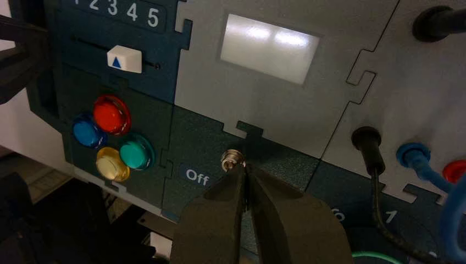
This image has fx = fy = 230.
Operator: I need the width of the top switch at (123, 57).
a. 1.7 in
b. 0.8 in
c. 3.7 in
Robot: b. 0.8 in
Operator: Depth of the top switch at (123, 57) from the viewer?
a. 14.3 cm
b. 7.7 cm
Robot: a. 14.3 cm
